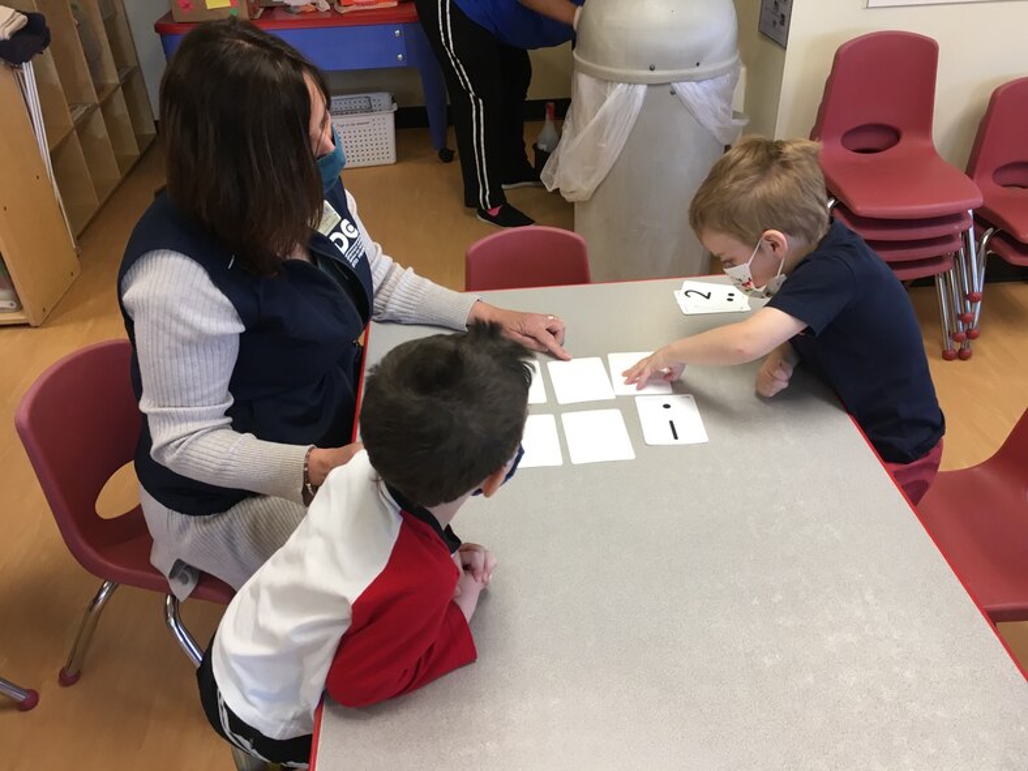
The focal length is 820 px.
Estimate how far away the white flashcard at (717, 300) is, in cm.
155.5
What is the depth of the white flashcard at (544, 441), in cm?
121.1
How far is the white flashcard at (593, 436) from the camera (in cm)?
122.2
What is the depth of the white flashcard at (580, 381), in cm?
134.4
